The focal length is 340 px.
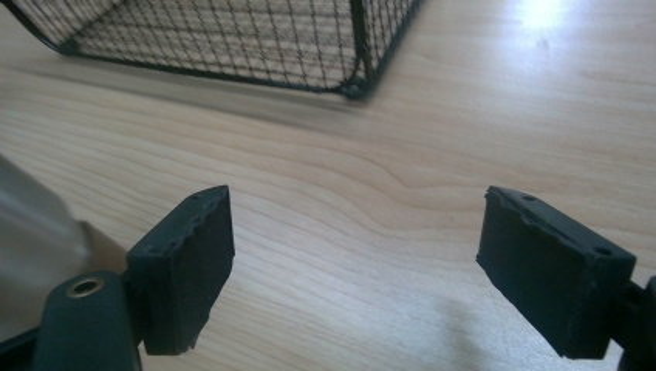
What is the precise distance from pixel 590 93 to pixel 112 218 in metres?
0.27

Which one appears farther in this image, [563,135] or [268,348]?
[563,135]

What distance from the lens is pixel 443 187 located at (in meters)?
0.16

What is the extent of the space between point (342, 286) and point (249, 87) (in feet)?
0.53

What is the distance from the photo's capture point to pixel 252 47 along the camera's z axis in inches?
10.49

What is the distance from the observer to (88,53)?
309mm

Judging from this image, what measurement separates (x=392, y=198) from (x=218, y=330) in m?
0.10

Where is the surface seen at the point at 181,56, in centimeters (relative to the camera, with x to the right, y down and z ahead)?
(-12.1, -10.7, 27.8)

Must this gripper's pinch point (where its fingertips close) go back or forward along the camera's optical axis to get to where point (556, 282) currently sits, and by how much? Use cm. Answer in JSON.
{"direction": "back", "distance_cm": 4.4}

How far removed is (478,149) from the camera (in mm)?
172

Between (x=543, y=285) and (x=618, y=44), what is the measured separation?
0.703ft

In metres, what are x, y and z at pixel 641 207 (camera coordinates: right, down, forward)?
(0.132, 0.010, 0.140)

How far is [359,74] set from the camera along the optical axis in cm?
21.1

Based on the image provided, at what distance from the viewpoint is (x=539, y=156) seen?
0.537 feet

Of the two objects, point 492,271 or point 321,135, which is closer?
point 492,271

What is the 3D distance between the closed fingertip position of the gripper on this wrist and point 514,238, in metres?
0.05

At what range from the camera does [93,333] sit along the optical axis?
49mm

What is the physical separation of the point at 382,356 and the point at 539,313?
0.217 feet

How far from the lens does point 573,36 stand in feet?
0.70

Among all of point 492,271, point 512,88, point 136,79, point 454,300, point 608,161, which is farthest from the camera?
point 136,79

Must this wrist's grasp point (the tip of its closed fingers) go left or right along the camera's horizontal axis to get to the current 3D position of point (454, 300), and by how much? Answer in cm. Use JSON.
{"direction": "right", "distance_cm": 4.1}

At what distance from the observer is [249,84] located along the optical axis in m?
0.24

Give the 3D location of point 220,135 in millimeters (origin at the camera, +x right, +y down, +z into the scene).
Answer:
(-67, -31, 212)

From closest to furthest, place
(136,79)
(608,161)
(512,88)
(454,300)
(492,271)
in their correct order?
1. (492,271)
2. (454,300)
3. (608,161)
4. (512,88)
5. (136,79)

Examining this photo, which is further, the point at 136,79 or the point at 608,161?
the point at 136,79

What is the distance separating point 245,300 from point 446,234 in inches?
3.62

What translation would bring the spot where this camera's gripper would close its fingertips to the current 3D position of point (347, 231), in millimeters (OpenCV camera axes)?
(0, 15, 44)
